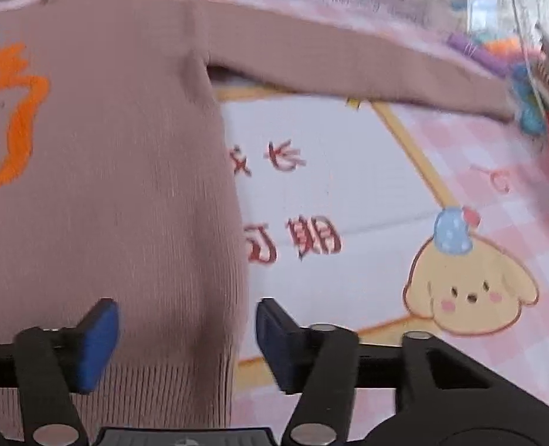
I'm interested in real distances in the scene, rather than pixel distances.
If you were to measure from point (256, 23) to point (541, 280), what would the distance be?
1.063 ft

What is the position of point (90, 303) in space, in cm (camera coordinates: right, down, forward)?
(-8.4, 3.8, 18.7)

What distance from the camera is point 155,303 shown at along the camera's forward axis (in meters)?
0.194

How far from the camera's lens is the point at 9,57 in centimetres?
30.3

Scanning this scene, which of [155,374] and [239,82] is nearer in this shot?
[155,374]

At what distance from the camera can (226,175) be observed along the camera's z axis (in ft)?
0.796

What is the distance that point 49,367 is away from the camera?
70mm

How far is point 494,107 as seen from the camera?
1.204 ft

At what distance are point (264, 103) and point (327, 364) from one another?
25.9cm

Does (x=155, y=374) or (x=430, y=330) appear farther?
(x=430, y=330)

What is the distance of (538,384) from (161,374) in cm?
20.7

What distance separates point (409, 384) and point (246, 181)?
0.199m

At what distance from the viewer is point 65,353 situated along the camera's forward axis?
85 millimetres

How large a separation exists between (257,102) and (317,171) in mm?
76

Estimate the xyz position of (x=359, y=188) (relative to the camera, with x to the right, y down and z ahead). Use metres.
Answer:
(0.054, -0.022, 0.275)

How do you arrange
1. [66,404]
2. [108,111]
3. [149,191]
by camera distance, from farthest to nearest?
[108,111] → [149,191] → [66,404]

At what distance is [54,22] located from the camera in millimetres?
341

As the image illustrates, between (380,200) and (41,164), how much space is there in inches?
8.30

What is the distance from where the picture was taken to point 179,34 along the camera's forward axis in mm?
345

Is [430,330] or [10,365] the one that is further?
[430,330]

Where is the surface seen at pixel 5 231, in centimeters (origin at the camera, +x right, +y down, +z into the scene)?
(-14.2, 0.6, 20.2)

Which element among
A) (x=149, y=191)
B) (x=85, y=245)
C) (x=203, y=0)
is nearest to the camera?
(x=85, y=245)

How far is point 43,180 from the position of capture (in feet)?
0.748
